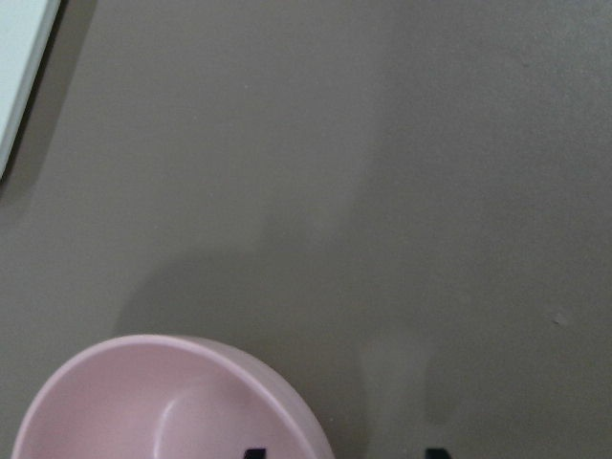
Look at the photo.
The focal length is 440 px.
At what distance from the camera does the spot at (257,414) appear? Approx. 7.6 in.
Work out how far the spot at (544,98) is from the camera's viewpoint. Approx. 6.6 in.
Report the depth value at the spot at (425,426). Approx. 7.0 in.
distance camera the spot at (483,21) Approx. 6.9 in.
